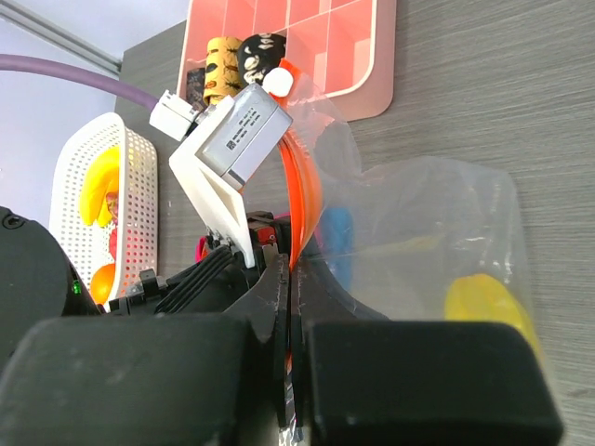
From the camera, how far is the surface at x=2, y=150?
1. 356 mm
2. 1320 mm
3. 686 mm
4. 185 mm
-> 3.
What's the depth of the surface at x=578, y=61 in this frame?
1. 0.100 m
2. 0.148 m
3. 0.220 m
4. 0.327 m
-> 4.
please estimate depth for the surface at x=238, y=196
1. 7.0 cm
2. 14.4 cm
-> 2.
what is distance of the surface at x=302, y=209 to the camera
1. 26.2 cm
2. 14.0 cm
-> 2.
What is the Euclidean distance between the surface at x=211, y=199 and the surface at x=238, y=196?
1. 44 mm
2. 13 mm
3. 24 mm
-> 2.
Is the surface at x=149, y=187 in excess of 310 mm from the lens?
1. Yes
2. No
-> 1.
